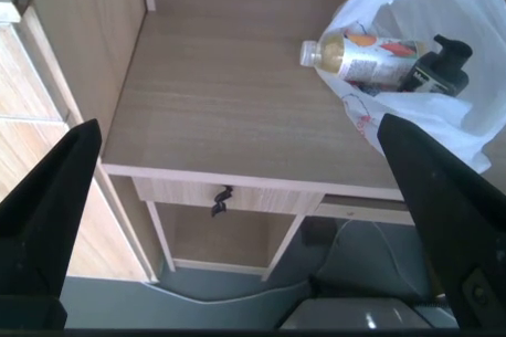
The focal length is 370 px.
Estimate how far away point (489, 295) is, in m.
0.080
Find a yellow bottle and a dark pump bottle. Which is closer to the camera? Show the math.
Yellow bottle: at (367, 59), depth ≈ 54.1 cm
Dark pump bottle: at (436, 75), depth ≈ 46.5 cm
Depths: 46.5 < 54.1
Closer: dark pump bottle
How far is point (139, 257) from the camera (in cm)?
85.5
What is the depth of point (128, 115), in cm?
55.2
